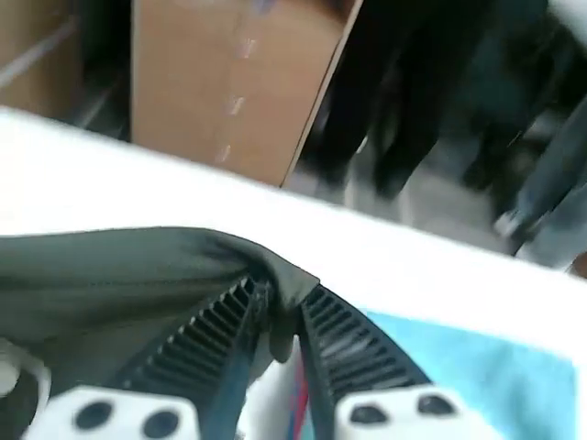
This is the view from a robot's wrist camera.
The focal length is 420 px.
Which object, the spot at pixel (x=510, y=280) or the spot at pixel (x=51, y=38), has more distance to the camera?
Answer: The spot at pixel (x=51, y=38)
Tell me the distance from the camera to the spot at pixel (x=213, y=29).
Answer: 39.2 inches
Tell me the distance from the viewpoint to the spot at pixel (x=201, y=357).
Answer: 3.6 inches
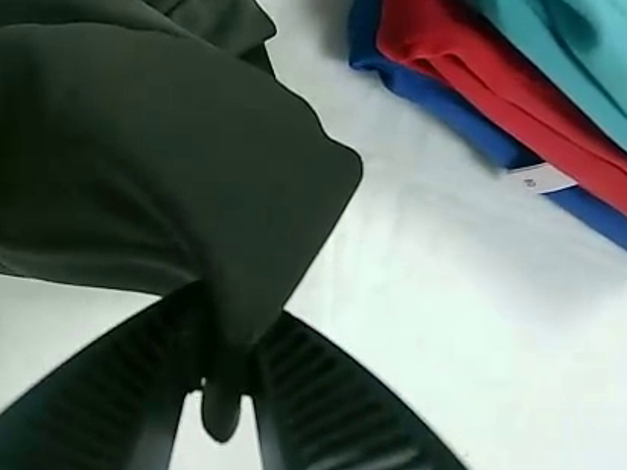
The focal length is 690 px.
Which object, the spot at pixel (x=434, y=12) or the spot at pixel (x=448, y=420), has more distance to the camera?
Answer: The spot at pixel (x=448, y=420)
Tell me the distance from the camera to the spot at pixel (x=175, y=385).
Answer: 4.4 inches
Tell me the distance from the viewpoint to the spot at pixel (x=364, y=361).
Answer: 9.7 inches
